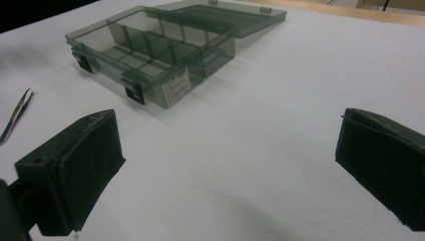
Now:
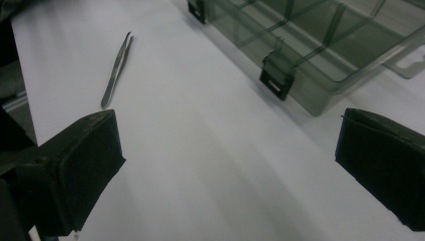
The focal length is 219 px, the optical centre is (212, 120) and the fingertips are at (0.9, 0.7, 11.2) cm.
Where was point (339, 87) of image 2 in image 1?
[161, 80]
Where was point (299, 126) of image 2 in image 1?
[155, 117]
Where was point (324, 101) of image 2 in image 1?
[162, 95]
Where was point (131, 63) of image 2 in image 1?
[30, 109]
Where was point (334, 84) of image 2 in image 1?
[154, 79]
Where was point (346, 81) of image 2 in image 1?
[164, 75]
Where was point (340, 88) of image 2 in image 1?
[162, 81]
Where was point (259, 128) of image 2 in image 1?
[126, 125]
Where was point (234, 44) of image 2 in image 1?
[114, 81]
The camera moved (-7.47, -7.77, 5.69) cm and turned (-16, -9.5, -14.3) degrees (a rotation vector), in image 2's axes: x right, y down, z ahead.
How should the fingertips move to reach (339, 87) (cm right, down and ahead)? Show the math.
Match in image 1: (161, 80)
Lens distortion: small
Corrected for the turn = (161, 80) rotated by (16, 9.5, 14.3) degrees = (215, 6)
Parallax in x = 215 - 339 = -124 px
Pixels from centre = 215 - 212 = 3 px
Depth = (focal length × move right - pixels from centre × move ahead) / parallax = (219 × (-7.47) - 3 × 5.69) / (-124) = (-1635.93 - 17.07) / (-124) = -1653 / (-124) = 13.3 cm
Right of the camera = (x - centre x) × depth / focal length = (339 - 212) × 13.3 / 219 = 7.7 cm
Down from the camera = (y - centre y) × depth / focal length = (87 - 120) × 13.3 / 219 = -2.0 cm
Offset = (right, down, depth) - fingertips = (7.7, -2.0, 13.3) - (0.9, 0.7, 11.2) = (6.8, -2.7, 2.1) cm
Is that point where the fingertips would close? no
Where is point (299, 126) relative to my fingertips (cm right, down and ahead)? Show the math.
Match in image 1: (155, 117)
Lens distortion: small
Corrected for the turn = (155, 117) rotated by (16, 9.5, 14.3) degrees = (201, 45)
Parallax in x = 201 - 299 = -98 px
Pixels from centre = 201 - 212 = -11 px
Depth = (focal length × move right - pixels from centre × move ahead) / parallax = (219 × (-7.47) - (-11) × 5.69) / (-98) = (-1635.93 - (-62.59)) / (-98) = -1573.34 / (-98) = 16.1 cm
Right of the camera = (x - centre x) × depth / focal length = (299 - 212) × 16.1 / 219 = 6.4 cm
Down from the camera = (y - centre y) × depth / focal length = (126 - 120) × 16.1 / 219 = 0.4 cm
Offset = (right, down, depth) - fingertips = (6.4, 0.4, 16.1) - (0.9, 0.7, 11.2) = (5.5, -0.3, 4.9) cm
Is that point where the fingertips would close? no
